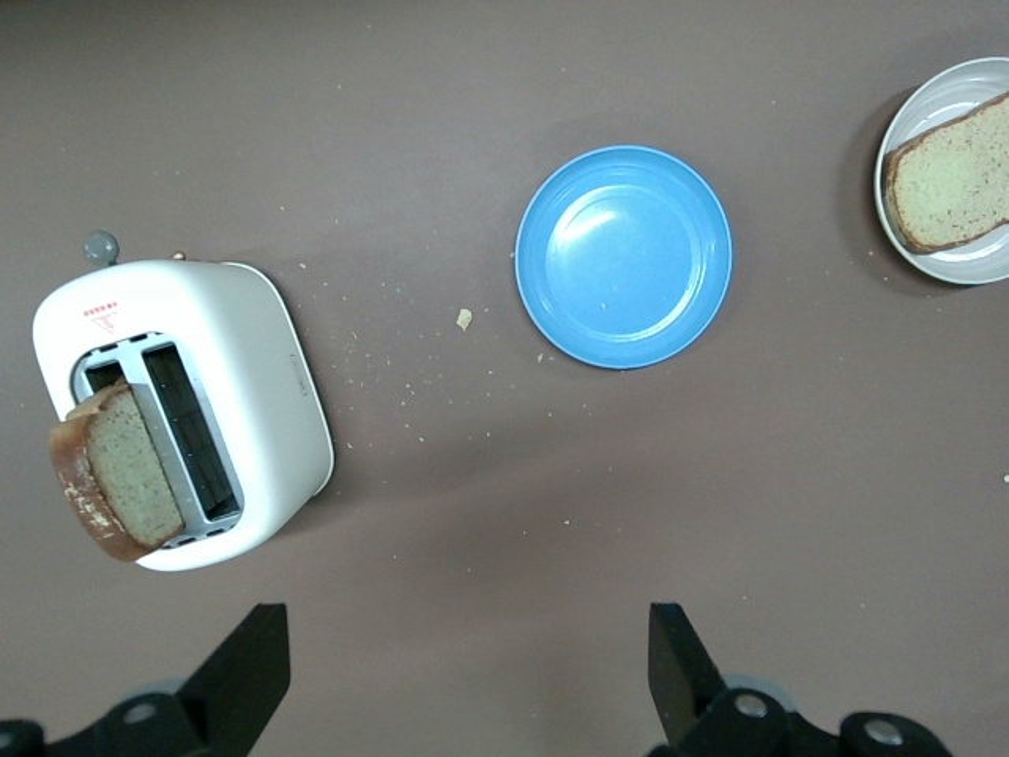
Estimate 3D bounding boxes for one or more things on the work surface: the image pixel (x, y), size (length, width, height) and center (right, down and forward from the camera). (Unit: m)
blue plate: [623, 256]; [0.195, 0.194, 0.018]; [0.110, -0.110, 0.568] m

